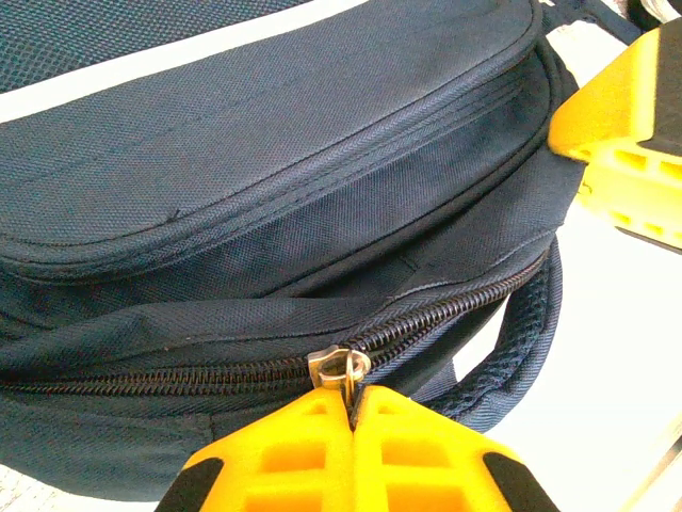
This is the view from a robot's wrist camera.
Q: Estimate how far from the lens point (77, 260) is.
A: 11.7 cm
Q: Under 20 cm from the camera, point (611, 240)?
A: no
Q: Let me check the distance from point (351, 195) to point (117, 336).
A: 8.5 cm
